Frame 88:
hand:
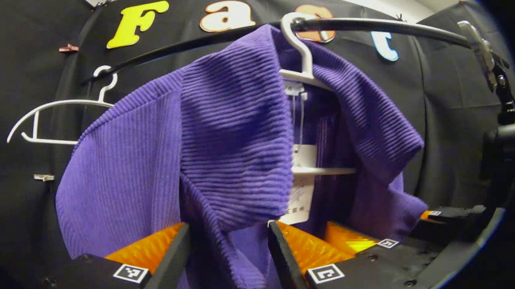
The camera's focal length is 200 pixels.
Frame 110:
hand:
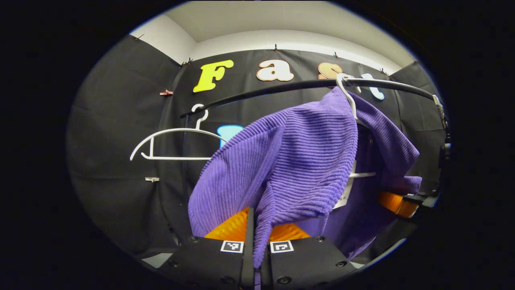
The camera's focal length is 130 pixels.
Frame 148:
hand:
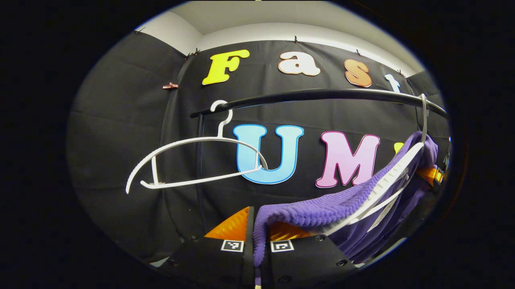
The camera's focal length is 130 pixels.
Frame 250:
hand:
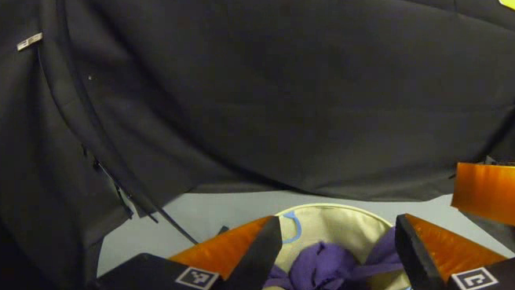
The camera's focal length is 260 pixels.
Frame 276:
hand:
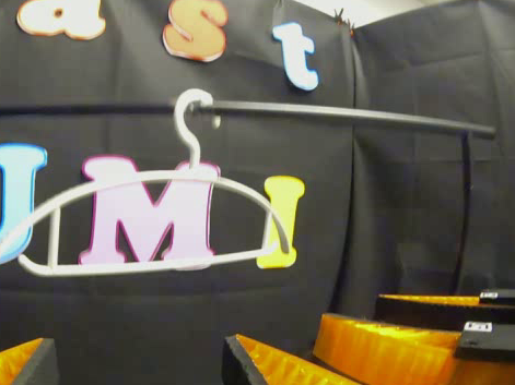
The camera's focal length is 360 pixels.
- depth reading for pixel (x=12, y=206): 0.606 m
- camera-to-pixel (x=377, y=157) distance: 1.219 m
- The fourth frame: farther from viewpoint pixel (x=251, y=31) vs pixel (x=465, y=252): Pixel (x=251, y=31)
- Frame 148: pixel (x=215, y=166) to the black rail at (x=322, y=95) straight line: 0.603 m
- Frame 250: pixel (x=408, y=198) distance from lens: 0.860 m
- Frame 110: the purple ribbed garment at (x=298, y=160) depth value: 0.110 m
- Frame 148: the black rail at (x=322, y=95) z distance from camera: 0.144 m
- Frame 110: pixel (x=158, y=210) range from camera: 0.645 m
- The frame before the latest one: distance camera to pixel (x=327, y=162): 0.821 m
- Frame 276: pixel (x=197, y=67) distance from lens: 0.908 m
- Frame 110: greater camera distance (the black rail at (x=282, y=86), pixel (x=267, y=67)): Pixel (x=267, y=67)
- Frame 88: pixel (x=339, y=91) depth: 0.149 m
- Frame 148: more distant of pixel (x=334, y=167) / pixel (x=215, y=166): Pixel (x=215, y=166)
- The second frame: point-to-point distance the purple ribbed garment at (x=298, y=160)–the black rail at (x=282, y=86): 0.176 m
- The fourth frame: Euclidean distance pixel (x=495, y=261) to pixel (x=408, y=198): 0.955 m
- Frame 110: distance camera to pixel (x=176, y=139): 0.761 m
